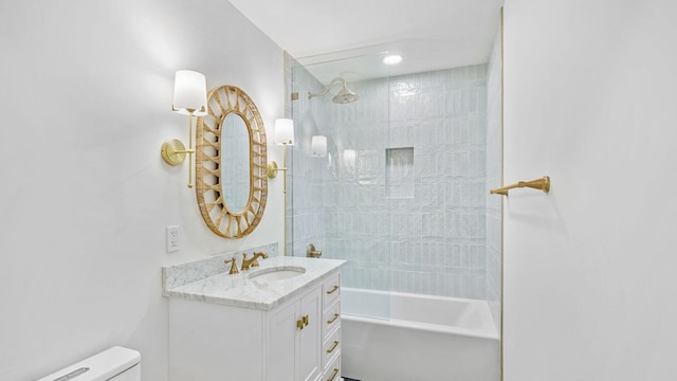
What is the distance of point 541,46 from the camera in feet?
3.73

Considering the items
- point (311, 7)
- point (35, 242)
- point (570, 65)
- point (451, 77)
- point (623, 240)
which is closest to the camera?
point (623, 240)

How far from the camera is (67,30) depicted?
1115 mm

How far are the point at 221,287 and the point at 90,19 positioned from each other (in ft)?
3.98

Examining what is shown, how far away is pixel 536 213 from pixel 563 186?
0.34m

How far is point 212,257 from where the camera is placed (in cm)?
175

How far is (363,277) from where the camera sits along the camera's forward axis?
2.62m

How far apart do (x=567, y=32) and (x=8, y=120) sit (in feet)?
5.37

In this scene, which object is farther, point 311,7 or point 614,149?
point 311,7

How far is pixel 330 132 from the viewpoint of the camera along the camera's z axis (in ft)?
8.67

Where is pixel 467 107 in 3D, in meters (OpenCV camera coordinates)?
(1.23, -0.79, 3.06)

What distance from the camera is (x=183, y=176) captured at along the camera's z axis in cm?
161

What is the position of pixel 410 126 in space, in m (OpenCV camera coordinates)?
(0.73, -0.65, 3.24)

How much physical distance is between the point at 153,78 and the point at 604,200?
1687 mm

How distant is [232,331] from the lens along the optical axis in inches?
54.0

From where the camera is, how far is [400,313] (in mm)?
3068

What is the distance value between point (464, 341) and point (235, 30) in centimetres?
258

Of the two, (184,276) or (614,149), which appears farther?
(184,276)

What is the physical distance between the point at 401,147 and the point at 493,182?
39.1 inches

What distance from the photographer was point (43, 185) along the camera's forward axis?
104cm

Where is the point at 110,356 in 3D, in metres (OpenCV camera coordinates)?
(-0.82, 0.60, 1.15)

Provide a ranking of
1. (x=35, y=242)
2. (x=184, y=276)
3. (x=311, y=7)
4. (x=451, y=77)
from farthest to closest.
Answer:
1. (x=451, y=77)
2. (x=311, y=7)
3. (x=184, y=276)
4. (x=35, y=242)

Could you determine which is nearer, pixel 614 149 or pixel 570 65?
pixel 614 149
